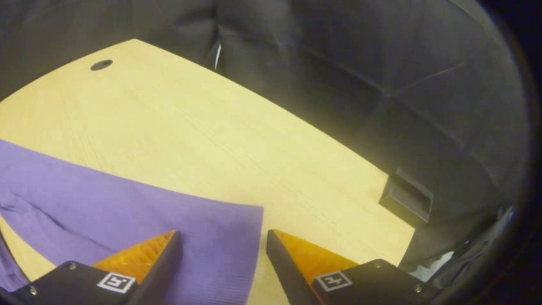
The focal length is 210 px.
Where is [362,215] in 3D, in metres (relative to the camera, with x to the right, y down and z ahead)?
(0.096, 0.072, 0.185)

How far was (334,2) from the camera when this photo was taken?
1.036 ft

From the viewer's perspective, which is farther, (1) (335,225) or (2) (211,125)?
(2) (211,125)

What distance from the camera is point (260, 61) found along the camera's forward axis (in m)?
0.526

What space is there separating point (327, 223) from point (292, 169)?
0.071m

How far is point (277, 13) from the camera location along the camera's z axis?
0.397 m

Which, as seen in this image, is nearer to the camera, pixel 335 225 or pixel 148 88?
pixel 335 225

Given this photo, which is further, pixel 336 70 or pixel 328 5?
pixel 336 70

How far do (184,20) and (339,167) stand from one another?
1.939 feet

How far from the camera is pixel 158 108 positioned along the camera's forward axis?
224 mm

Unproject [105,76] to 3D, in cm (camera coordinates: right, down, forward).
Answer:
(-29.4, -15.7, 25.5)

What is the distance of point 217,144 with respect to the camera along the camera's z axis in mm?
206

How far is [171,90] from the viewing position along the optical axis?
0.254 metres

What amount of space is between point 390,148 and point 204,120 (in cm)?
50.0

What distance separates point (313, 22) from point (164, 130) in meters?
0.428

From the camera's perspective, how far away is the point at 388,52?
0.351 metres

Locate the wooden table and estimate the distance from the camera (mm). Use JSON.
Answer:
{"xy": [200, 122], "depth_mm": 222}

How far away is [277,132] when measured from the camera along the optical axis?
0.774 ft
